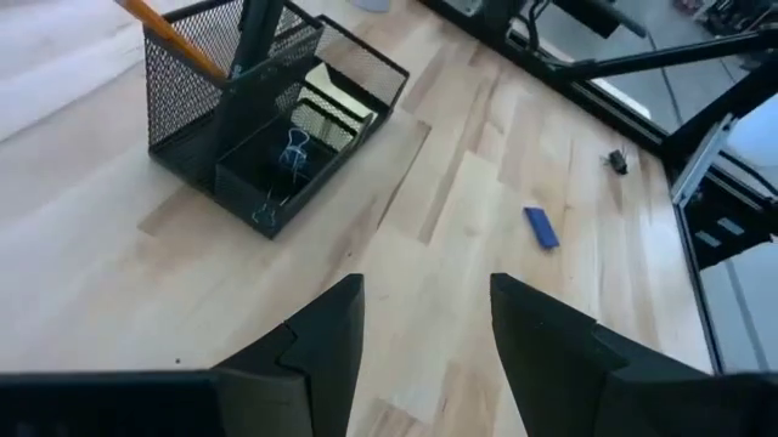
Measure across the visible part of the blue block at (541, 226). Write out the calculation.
True size ≈ 4.8 cm
Edge pixels: (532, 207), (551, 248)
Size in the image = √((551 - 532)² + (248 - 207)²) = 45 px
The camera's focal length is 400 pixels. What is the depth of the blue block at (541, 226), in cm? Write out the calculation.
Depth = focal length · true size / size in the image = 400 · 4.8 / 45 = 42.7 cm
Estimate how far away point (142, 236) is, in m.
0.24
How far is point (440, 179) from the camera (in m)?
0.39
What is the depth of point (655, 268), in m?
0.45
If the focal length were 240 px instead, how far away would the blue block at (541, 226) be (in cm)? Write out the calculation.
Depth = focal length · true size / size in the image = 240 · 4.8 / 45 = 25.6 cm
